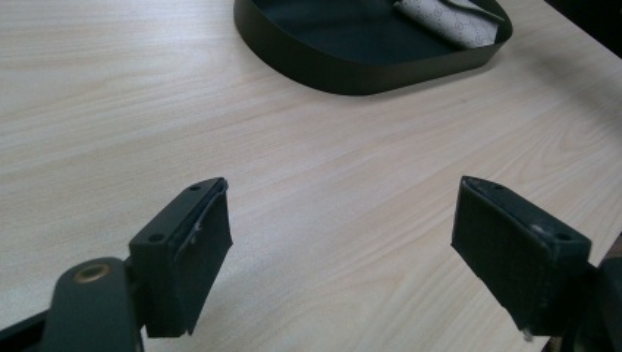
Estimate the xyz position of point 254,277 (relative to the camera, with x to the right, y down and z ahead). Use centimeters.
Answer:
(-2.6, 4.6, 14.3)

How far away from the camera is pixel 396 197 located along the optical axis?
0.633 feet

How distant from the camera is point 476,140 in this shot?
9.78 inches

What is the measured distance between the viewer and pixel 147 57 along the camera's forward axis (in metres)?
0.19

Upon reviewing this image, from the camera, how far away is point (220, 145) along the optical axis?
175 mm

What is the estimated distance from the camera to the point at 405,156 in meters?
0.21

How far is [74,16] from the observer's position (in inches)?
7.59

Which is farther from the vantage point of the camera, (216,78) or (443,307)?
(216,78)

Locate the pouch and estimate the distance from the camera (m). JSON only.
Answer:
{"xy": [454, 18], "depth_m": 0.308}

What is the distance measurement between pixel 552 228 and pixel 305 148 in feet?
0.45

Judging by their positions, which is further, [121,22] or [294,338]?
[121,22]

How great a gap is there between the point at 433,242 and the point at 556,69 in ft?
1.10

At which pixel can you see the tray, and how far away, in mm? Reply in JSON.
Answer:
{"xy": [330, 69], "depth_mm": 210}

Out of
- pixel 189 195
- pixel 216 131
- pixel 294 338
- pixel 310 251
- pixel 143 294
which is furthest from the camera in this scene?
pixel 216 131

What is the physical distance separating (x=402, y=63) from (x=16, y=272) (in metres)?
0.23

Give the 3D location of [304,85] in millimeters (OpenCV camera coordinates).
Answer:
(-5, -63, 222)

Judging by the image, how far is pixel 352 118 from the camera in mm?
220

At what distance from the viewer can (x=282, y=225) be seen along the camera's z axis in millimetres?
161

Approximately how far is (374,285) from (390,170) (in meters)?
0.08
